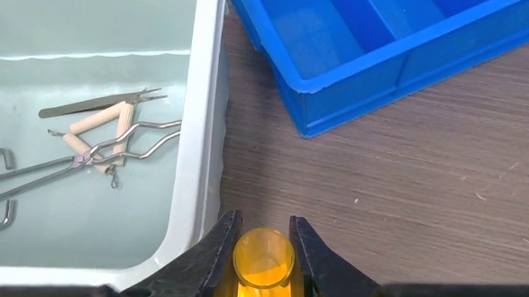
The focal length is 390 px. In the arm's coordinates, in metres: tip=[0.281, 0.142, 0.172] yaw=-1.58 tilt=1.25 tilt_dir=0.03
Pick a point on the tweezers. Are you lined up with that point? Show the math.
Tweezers: pixel (132, 97)
Where the gripper would land if lowered straight down: (291, 276)
Gap right in the image ~ -0.140 m
Gap up in the image ~ 0.157 m
Image right, in the arm's axes = (cos(yaw), sin(yaw)) = (cos(-1.58), sin(-1.58)) = (-0.009, -1.000)
Image up, in the arm's axes = (-sin(yaw), cos(yaw)) = (1.000, -0.009)
Move = gap right * image right + gap up * image up = -0.140 * (-0.009, -1.000) + 0.157 * (1.000, -0.009) = (0.158, 0.139) m
Target = tip + move = (0.281, 0.142) + (0.158, 0.139) = (0.439, 0.281) m
Length of the move = sqrt(0.158**2 + 0.139**2) = 0.210 m
Lined up (within 0.02 m)? 0.210 >= 0.02, so no
